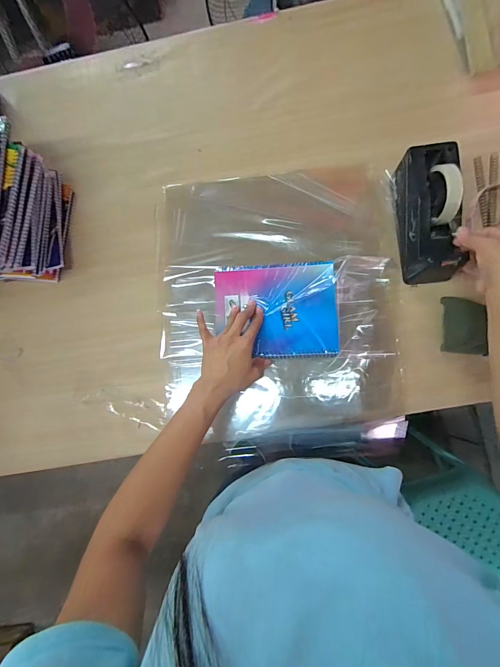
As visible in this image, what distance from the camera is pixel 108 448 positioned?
60.9 cm

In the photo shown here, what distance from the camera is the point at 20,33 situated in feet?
6.364

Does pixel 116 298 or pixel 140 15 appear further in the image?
pixel 140 15

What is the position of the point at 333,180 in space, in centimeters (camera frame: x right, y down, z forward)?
(16.2, -29.9, 63.7)

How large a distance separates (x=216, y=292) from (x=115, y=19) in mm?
2204

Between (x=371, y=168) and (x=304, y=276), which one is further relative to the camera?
(x=371, y=168)

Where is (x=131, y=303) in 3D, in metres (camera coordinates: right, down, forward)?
(-0.241, -0.061, 0.657)

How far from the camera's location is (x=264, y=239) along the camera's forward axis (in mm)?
641

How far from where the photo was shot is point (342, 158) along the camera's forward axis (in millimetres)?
642

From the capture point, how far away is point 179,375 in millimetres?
606

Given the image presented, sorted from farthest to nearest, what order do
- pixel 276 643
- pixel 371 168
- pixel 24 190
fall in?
pixel 371 168 → pixel 24 190 → pixel 276 643

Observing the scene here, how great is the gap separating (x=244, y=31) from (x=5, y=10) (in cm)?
217.2

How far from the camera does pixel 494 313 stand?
1.330 feet

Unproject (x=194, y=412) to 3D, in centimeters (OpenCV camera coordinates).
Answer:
(-7.4, 10.5, 42.8)

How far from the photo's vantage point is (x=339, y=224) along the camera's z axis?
2.054 ft

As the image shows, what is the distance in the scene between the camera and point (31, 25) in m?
1.916

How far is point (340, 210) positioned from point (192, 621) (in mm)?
633

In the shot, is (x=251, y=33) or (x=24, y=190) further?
(x=251, y=33)

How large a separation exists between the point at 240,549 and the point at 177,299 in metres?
0.476

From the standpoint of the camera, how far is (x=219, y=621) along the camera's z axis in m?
0.190

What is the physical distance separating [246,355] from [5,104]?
0.837 m

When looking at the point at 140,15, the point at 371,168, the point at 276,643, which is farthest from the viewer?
the point at 140,15

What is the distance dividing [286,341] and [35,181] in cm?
51.6
